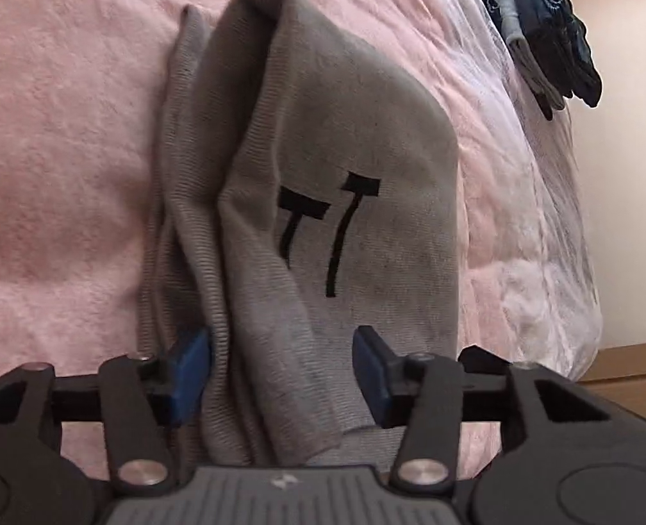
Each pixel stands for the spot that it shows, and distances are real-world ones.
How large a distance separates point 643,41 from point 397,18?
6.061 ft

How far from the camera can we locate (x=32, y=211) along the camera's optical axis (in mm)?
147

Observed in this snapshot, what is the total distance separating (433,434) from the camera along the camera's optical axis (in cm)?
7.4

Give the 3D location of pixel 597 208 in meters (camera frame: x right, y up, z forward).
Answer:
(1.149, 0.202, 1.753)

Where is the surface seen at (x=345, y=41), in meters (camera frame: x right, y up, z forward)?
(0.011, 0.100, 0.203)

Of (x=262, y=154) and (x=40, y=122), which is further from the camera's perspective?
(x=262, y=154)

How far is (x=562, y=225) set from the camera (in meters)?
0.827

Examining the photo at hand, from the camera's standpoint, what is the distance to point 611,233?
1719mm

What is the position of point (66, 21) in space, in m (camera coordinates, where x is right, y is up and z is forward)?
(-0.107, 0.101, 0.162)

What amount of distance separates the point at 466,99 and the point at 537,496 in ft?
1.800

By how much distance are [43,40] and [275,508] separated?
0.185 metres

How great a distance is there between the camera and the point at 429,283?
29.7 cm

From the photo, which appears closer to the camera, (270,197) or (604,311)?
(270,197)

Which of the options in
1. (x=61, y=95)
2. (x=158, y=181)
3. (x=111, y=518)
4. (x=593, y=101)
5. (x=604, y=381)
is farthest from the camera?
(x=604, y=381)

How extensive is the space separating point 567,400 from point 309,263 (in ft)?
0.511

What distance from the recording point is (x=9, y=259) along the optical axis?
14.0 cm

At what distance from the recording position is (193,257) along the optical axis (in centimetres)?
17.6

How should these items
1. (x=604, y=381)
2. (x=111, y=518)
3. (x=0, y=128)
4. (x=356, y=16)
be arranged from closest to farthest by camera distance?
(x=111, y=518) < (x=0, y=128) < (x=356, y=16) < (x=604, y=381)

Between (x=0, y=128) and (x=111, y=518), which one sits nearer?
(x=111, y=518)

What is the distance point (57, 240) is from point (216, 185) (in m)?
0.066

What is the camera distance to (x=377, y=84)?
22.6 centimetres

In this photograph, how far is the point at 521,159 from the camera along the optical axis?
612 millimetres

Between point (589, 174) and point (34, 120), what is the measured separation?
2.066m
